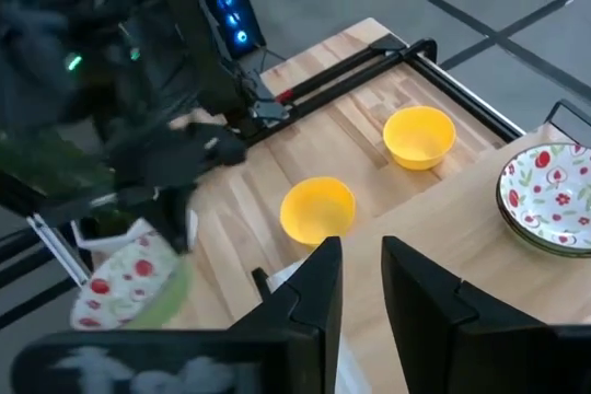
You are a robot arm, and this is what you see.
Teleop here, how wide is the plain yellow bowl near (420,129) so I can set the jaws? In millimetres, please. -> Somewhere near 118 millimetres.
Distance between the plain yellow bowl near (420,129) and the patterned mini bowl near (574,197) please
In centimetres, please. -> approx 32.4 centimetres
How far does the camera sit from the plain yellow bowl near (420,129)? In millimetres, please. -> Close to 640 millimetres.
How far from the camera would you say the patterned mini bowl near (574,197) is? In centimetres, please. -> I'd say 35.1 centimetres.
